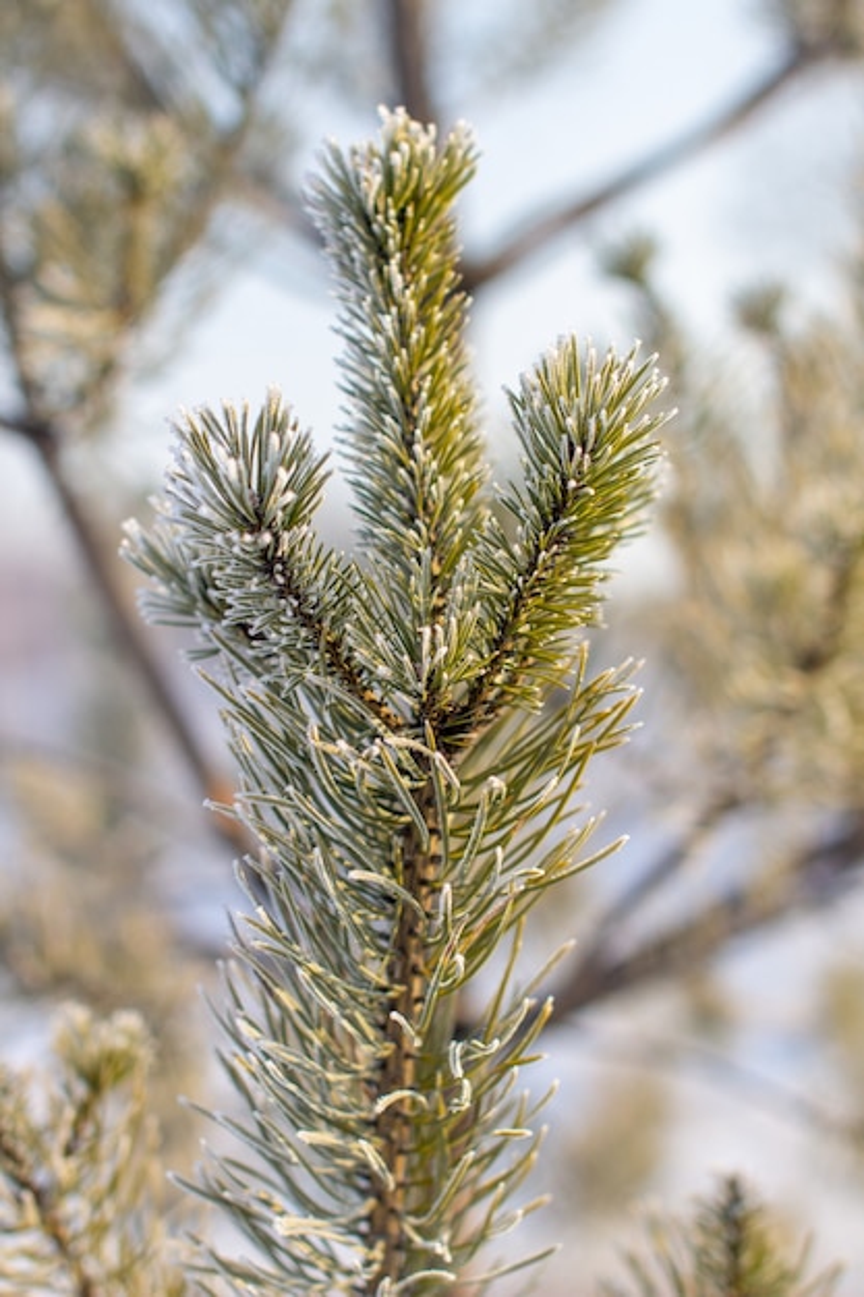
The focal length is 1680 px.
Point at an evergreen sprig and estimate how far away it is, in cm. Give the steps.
Position in the image: (400, 742)
Edges: (367, 1289), (425, 129)
Size in pixels = √((425 − 367)² + (1289 − 129)²) = 1161 px
True size ≈ 32.2 cm
Depth = focal length × true size / size in pixels = 1680 × 32.2 / 1161 = 46.6 cm
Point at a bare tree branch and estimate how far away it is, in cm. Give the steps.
Position in the image: (641, 170)
Edges: (467, 282), (831, 50)
Size in pixels = √((831 − 467)² + (282 − 50)²) = 432 px
True size ≈ 25.2 cm
Depth = focal length × true size / size in pixels = 1680 × 25.2 / 432 = 98.0 cm
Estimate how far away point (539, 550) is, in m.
0.447
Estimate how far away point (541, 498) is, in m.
0.443
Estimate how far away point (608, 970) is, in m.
0.979
